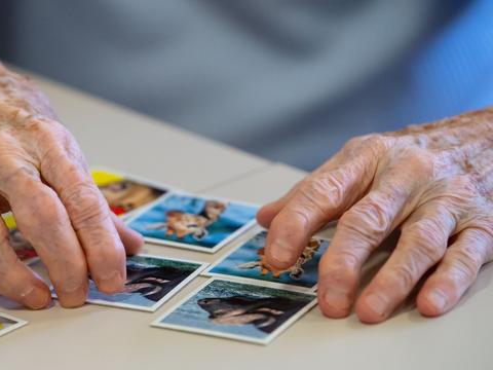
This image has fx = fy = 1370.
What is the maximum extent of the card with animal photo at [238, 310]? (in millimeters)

I'd say 68 mm.

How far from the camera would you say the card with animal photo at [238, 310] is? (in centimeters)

It's 57.4 cm away.

